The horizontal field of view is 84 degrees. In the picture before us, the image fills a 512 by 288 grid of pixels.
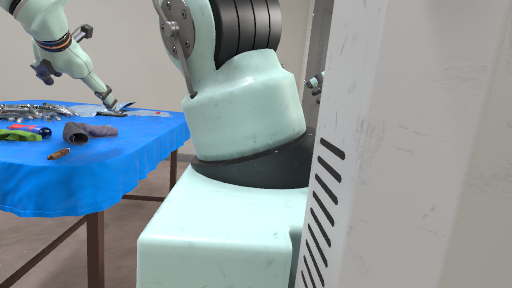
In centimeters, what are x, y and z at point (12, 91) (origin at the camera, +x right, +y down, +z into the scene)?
(-270.1, -58.2, 314.6)

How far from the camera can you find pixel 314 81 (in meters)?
0.721

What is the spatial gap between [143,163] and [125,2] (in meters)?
2.861

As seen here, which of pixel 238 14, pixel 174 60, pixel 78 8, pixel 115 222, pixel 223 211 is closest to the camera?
pixel 223 211

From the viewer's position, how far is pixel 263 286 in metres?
0.202

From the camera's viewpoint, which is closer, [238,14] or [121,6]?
[238,14]

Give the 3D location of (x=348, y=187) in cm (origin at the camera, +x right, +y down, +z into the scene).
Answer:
(4.0, 1.9, 12.2)

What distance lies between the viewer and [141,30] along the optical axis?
308.0cm

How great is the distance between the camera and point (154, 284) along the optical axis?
198mm

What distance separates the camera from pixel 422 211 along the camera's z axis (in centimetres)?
10.0

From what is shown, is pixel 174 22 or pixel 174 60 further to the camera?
pixel 174 60

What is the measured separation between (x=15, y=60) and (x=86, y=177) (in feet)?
11.346

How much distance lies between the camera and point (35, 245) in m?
1.527

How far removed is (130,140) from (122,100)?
2.612 metres

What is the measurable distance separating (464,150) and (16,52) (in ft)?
13.496

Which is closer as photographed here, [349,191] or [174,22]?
[349,191]

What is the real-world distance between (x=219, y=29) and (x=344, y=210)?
8.95 inches

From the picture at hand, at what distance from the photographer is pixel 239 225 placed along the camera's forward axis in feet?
0.719

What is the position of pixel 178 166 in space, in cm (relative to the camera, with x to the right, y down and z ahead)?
(-86.8, 25.2, 317.9)

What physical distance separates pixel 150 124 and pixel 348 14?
4.012 ft

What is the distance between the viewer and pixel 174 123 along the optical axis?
134.8 centimetres

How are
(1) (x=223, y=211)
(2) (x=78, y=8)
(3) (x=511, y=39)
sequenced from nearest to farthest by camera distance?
(3) (x=511, y=39) → (1) (x=223, y=211) → (2) (x=78, y=8)

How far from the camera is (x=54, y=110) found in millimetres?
1184
